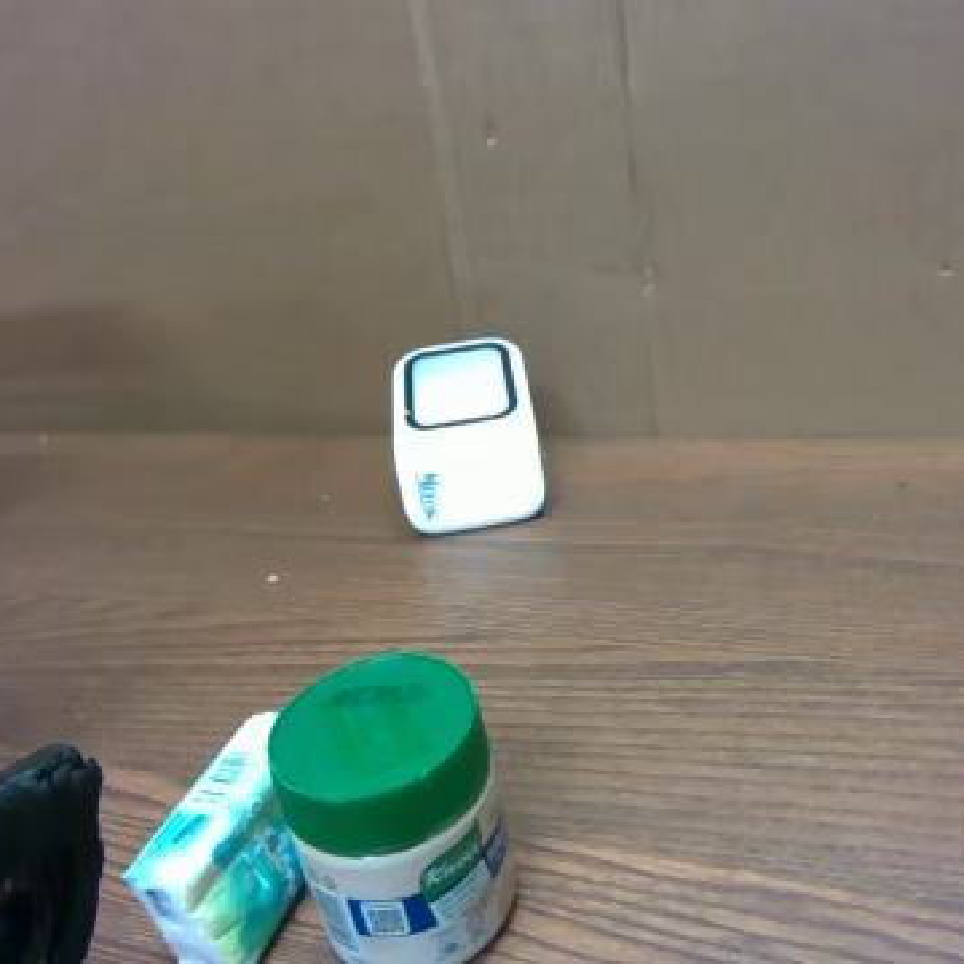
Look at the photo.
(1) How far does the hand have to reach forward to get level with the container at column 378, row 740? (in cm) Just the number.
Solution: 13.2
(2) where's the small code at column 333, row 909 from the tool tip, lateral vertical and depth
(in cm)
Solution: left 7.1 / down 15.7 / forward 11.2
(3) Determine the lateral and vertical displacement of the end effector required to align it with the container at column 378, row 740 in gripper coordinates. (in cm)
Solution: left 5.7 / down 10.8
